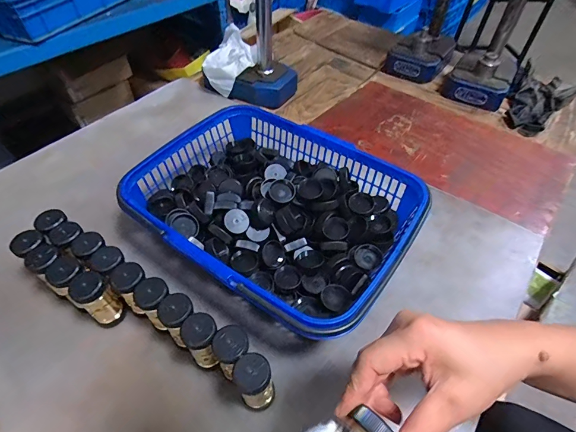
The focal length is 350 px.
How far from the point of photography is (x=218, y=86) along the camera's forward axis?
29.46 inches

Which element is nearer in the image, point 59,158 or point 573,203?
point 59,158

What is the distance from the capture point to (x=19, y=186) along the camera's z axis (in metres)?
0.579

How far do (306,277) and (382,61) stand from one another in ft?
2.209

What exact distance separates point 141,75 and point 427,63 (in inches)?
53.77

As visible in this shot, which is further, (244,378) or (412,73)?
(412,73)

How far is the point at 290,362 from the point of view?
39.0cm

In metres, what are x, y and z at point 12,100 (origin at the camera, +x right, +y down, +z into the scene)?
(-1.028, -0.430, 1.297)

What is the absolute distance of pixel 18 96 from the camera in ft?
4.310

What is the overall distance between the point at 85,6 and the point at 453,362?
1.344 m

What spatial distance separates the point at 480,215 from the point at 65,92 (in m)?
1.616

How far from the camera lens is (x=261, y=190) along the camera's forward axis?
0.463 meters

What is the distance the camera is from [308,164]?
1.769ft

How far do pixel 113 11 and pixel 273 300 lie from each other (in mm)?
1216

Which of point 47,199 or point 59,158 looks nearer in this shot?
point 47,199

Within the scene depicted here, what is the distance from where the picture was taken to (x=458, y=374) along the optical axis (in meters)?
0.218

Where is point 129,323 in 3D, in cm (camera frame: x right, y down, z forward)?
(-19.2, 13.0, 42.1)

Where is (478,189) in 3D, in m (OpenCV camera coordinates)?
(0.315, -0.044, 0.574)

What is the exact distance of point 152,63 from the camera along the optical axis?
64.73 inches

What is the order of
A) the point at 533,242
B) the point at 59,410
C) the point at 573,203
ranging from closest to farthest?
the point at 59,410
the point at 533,242
the point at 573,203

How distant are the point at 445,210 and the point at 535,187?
0.178 m

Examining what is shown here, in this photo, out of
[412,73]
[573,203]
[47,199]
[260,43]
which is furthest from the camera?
[573,203]

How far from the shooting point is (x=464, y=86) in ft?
2.430
